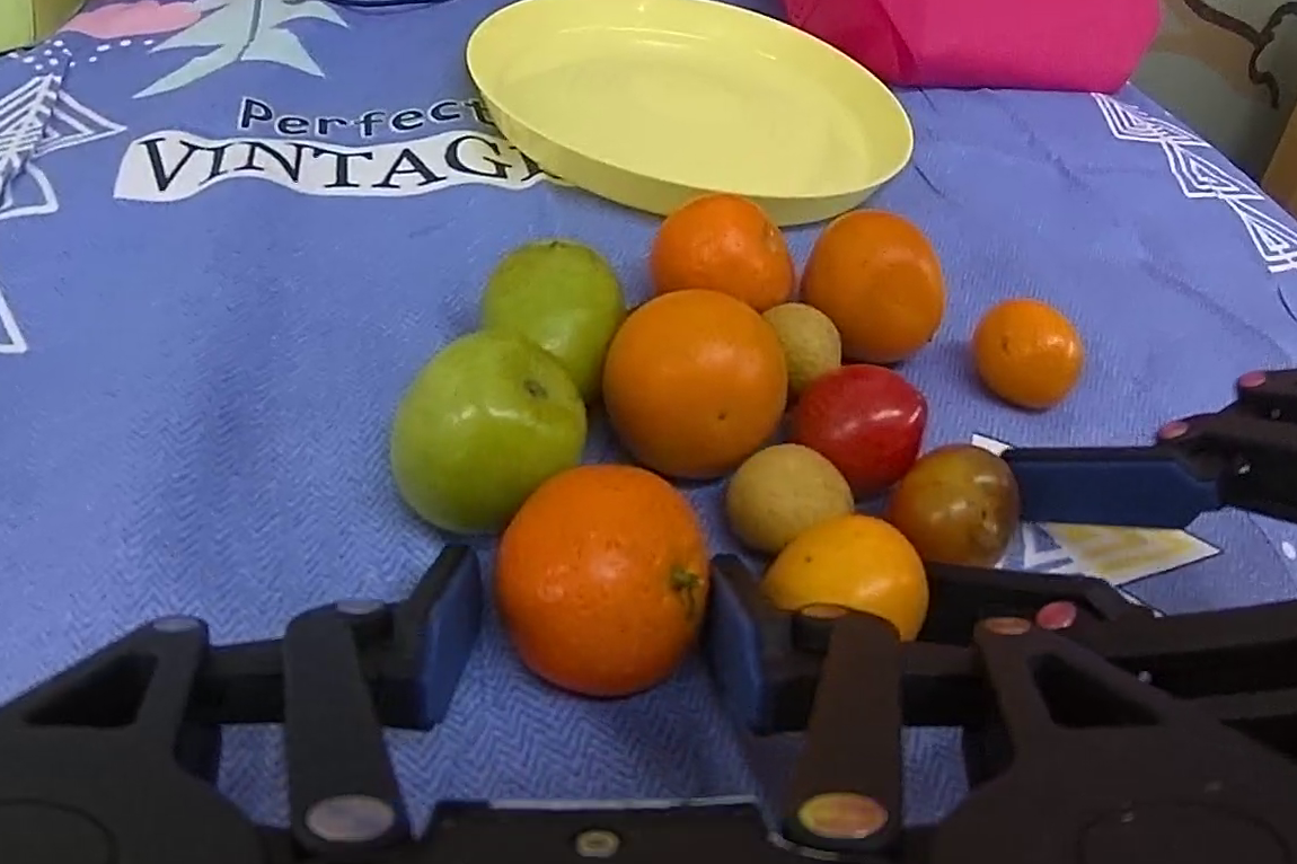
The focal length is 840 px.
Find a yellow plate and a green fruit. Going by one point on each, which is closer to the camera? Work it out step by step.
Yellow plate: at (652, 100), depth ≈ 34.1 cm
Green fruit: at (490, 421), depth ≈ 16.0 cm
Depths: 16.0 < 34.1
Closer to the camera: green fruit
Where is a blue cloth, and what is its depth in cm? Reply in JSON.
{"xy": [32, 354], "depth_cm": 19.5}
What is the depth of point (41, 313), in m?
0.207
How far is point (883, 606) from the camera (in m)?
0.137
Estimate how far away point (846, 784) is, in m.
0.063
